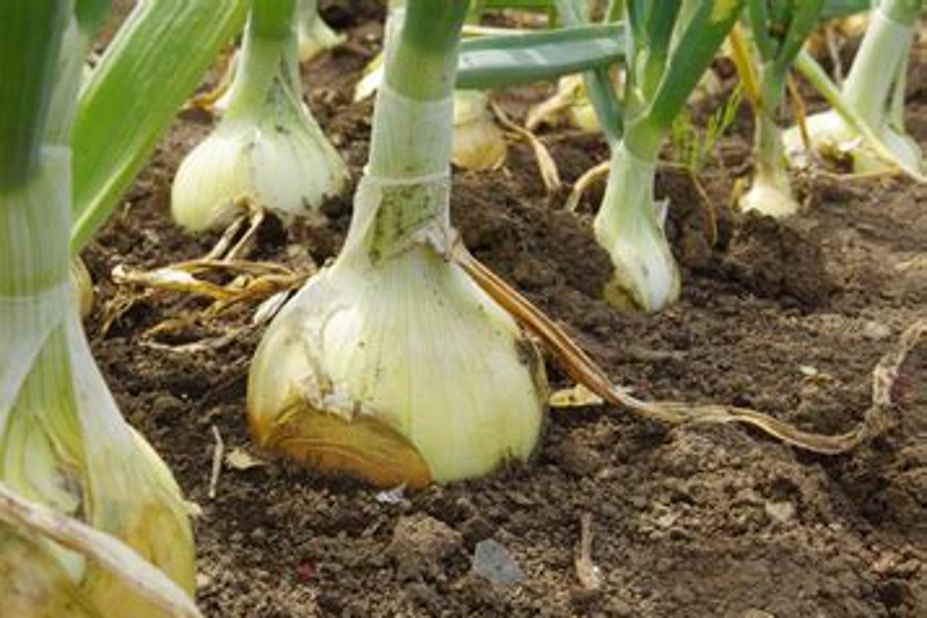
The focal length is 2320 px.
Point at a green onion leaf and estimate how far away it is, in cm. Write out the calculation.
Position in the image: (538, 55)
Opposite edges: (458, 68), (624, 42)
Size in the image = √((624 - 458)² + (68 - 42)²) = 168 px
Real size ≈ 8.5 cm
Distance = focal length × real size / size in the image = 2320 × 8.5 / 168 = 117.4 cm
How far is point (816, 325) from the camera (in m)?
1.223
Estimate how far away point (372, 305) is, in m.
1.027
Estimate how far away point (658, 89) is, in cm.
118.3
